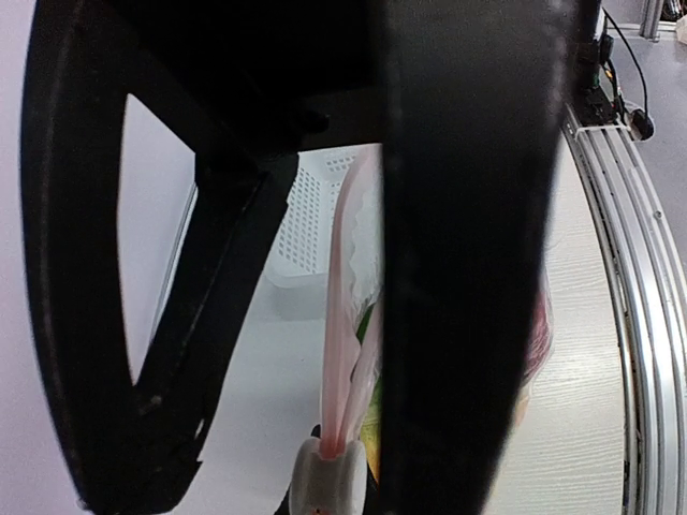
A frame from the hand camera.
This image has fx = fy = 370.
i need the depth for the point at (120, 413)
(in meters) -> 0.034 m
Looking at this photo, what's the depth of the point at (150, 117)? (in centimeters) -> 64.2 cm
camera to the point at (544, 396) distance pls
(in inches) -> 13.6 in
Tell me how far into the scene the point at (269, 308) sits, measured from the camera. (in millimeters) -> 524 mm
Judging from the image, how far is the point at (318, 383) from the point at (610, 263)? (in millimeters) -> 412 mm
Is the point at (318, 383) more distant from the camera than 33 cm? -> yes
